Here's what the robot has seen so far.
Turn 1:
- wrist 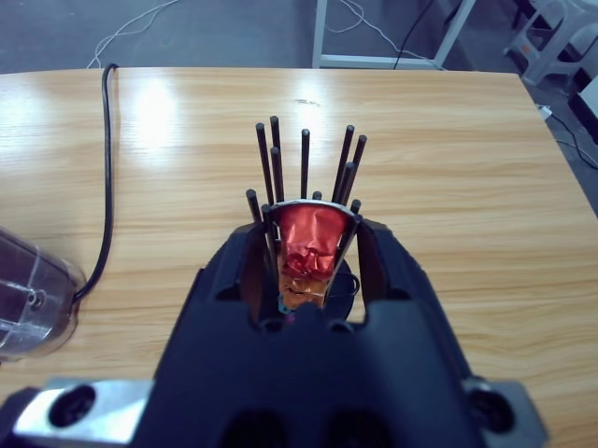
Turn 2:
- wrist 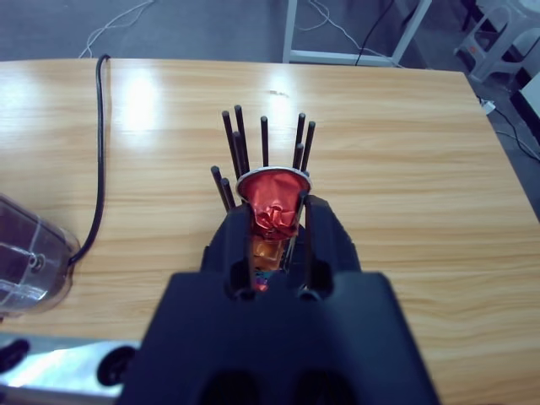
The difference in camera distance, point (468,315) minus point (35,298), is 6 cm.
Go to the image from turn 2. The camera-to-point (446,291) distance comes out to 30 cm.
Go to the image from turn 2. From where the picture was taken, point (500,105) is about 161 cm away.
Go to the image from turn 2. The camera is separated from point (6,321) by 25 cm.
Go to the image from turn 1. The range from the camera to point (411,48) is 171 cm.
